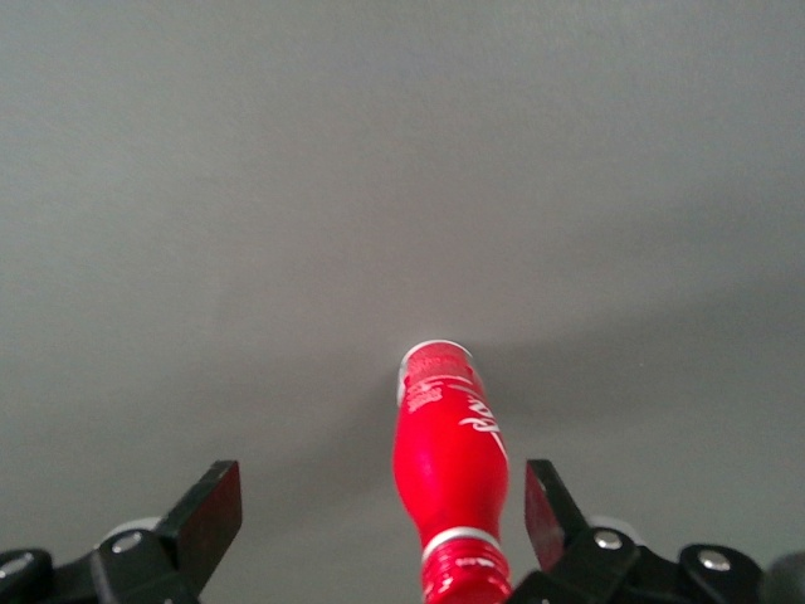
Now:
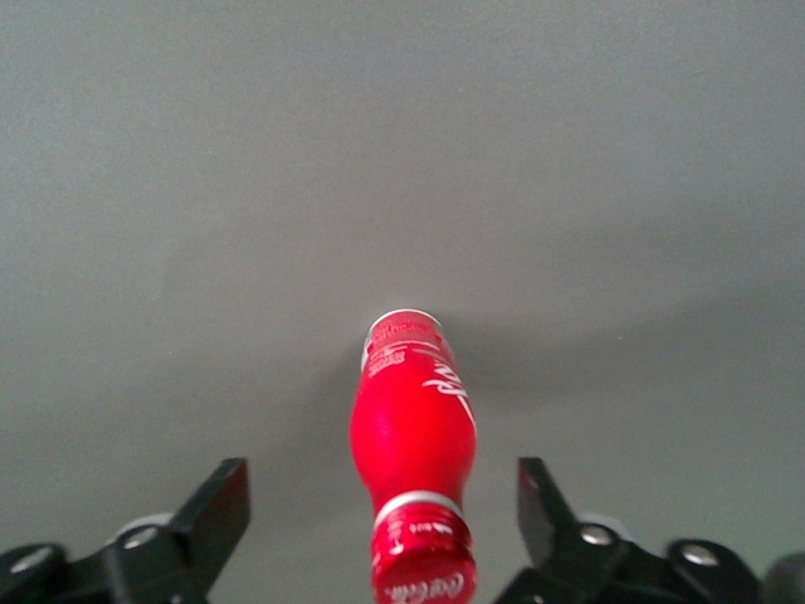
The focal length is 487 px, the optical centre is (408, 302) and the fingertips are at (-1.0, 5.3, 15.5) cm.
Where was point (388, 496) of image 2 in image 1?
[434, 531]
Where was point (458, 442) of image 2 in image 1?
[493, 478]
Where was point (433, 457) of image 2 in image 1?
[472, 494]
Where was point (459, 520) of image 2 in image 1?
[498, 553]
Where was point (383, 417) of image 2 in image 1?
[424, 454]
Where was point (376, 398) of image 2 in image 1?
[417, 435]
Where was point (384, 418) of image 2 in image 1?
[425, 455]
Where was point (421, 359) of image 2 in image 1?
[457, 396]
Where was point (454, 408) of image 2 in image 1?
[489, 445]
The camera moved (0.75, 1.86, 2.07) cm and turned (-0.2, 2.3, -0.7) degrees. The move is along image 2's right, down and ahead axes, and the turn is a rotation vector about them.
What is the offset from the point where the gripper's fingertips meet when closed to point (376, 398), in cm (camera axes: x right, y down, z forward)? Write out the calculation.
In image 1: (417, 435)
Lens distortion: small
Without the rotation = (417, 435) rotated by (0.2, -2.3, 0.7) degrees = (396, 433)
Shift in y = 433 - 398 = 35 px
Pixels from centre = 433 - 302 = 131 px
Depth = (focal length * move down - pixels from centre * move ahead) / shift = (487 * 1.86 - 131 * 2.07) / 35 = (905.82 - 271.17) / 35 = 634.65 / 35 = 18.1 cm
Right of the camera = (x - centre x) * depth / focal length = (376 - 408) * 18.1 / 487 = -1.2 cm
Down from the camera = (y - centre y) * depth / focal length = (398 - 302) * 18.1 / 487 = 3.6 cm
From the fingertips = (right, down, depth) - fingertips = (-1.2, 3.6, 18.1) - (-1.0, 5.3, 15.5) = (-0.2, -1.7, 2.6) cm
Between the fingers? no
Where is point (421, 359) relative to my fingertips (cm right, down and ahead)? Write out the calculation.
In image 1: (457, 396)
Lens distortion: small
Without the rotation = (457, 396) rotated by (0.2, -2.3, 0.7) degrees = (436, 394)
Shift in y = 394 - 359 = 35 px
Pixels from centre = 394 - 302 = 92 px
Depth = (focal length * move down - pixels from centre * move ahead) / shift = (487 * 1.86 - 92 * 2.07) / 35 = (905.82 - 190.44) / 35 = 715.38 / 35 = 20.4 cm
Right of the camera = (x - centre x) * depth / focal length = (421 - 408) * 20.4 / 487 = 0.5 cm
Down from the camera = (y - centre y) * depth / focal length = (359 - 302) * 20.4 / 487 = 2.4 cm
From the fingertips = (right, down, depth) - fingertips = (0.5, 2.4, 20.4) - (-1.0, 5.3, 15.5) = (1.5, -2.9, 4.9) cm
Between the fingers? no
